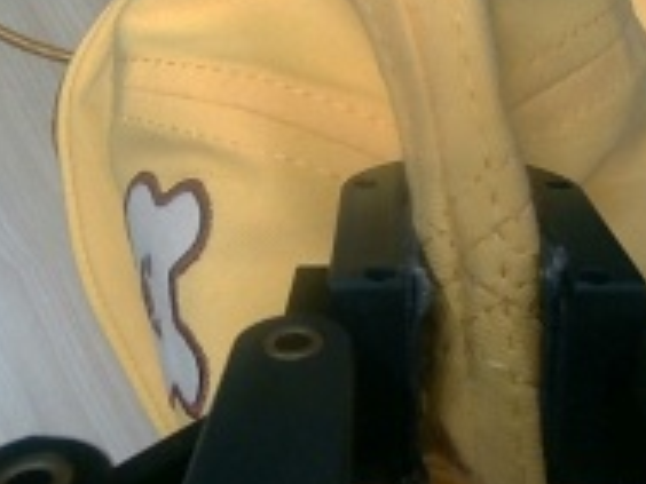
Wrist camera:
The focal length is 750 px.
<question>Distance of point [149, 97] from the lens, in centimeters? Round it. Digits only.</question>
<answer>14</answer>
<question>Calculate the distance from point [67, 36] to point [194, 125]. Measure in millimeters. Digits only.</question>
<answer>356</answer>
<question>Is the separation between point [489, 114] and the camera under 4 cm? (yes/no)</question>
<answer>No</answer>
